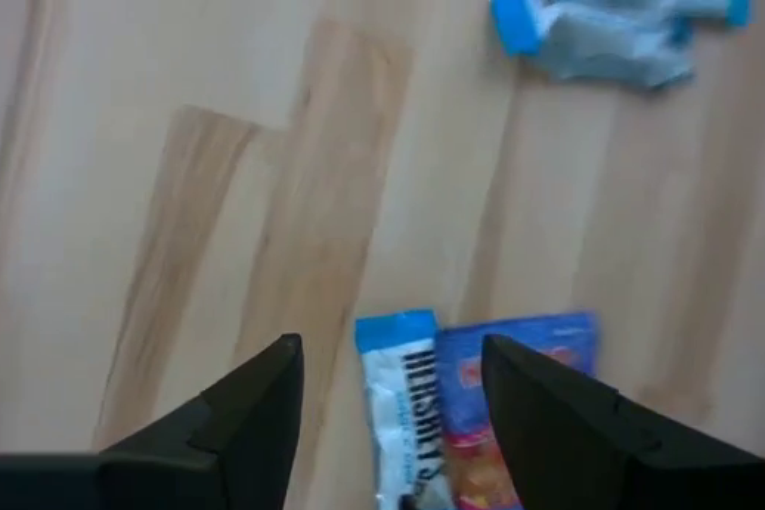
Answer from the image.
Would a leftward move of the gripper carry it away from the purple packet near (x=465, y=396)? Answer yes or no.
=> Yes
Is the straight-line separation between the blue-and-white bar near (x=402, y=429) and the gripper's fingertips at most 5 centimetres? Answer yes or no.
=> No
